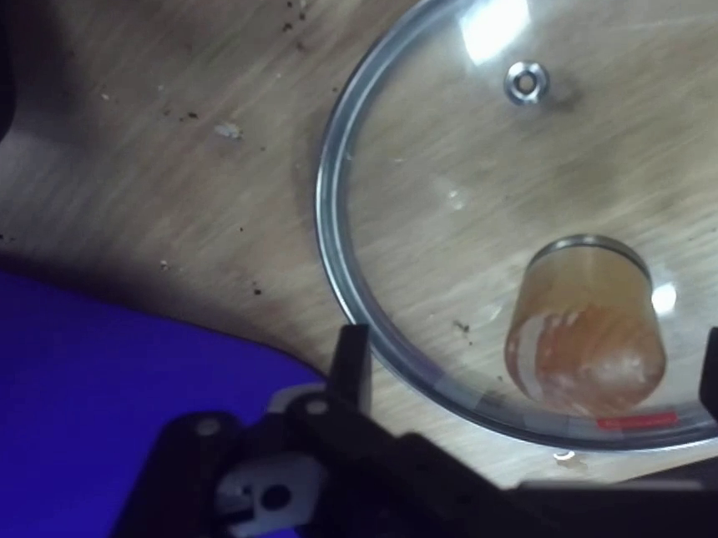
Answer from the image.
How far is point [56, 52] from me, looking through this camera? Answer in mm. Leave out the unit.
210
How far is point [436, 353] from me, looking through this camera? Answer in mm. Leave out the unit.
225
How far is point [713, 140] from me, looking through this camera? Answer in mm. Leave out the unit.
151
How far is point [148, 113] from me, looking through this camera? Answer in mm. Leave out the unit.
210
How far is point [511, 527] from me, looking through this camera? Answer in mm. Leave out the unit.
74
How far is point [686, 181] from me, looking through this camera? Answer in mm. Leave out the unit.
159
